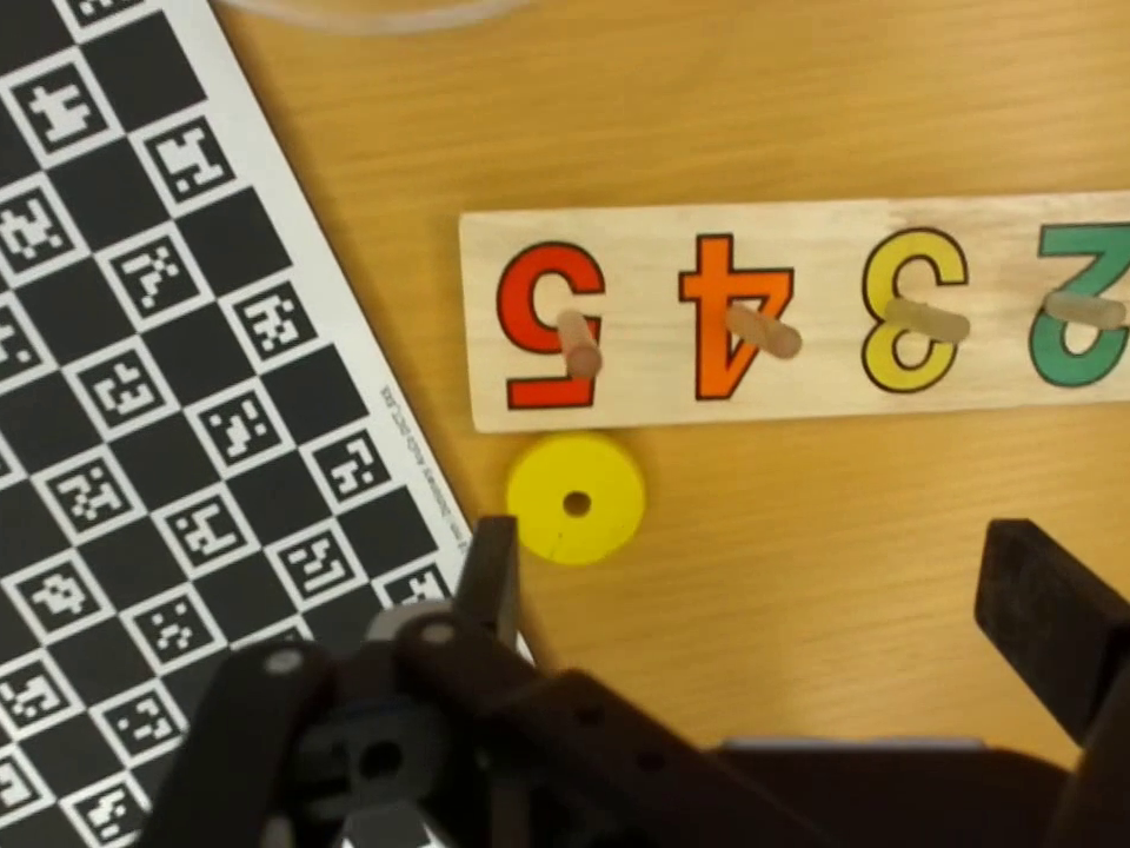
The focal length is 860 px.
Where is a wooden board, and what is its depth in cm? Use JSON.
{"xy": [657, 396], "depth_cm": 21.7}
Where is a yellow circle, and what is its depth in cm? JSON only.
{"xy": [586, 466], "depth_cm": 22.3}
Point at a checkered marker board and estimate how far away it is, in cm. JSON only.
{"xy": [92, 388], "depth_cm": 20.7}
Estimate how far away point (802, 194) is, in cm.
21.8
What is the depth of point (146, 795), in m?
0.232
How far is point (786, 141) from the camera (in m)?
0.214
